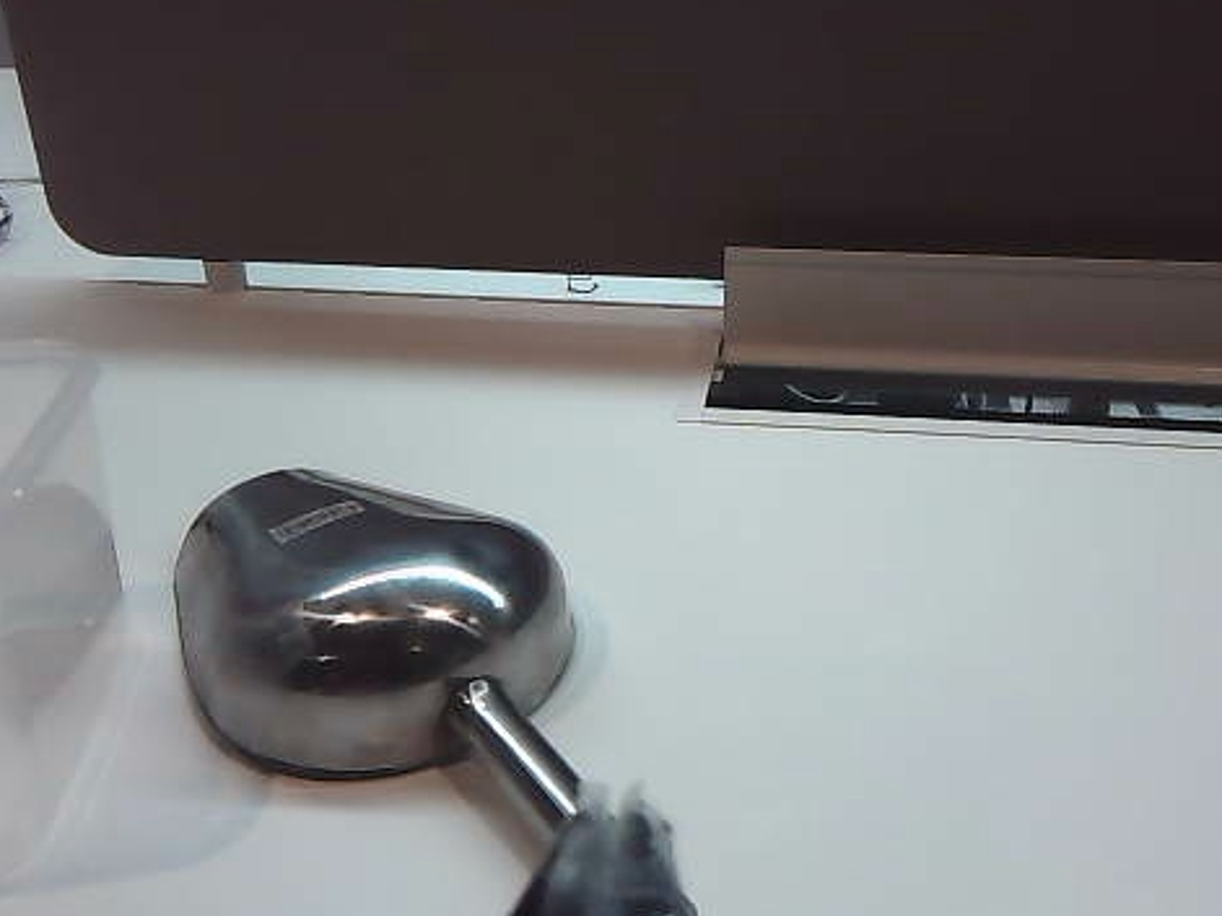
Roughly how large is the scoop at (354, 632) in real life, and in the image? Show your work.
Physical size ≈ 13.3 cm
Opposite edges: (178, 596), (559, 675)
Size in the image = √((559 - 178)² + (675 - 596)²) = 389 px
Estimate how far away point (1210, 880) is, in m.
0.318
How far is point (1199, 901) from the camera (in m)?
0.311
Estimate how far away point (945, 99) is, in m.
0.617
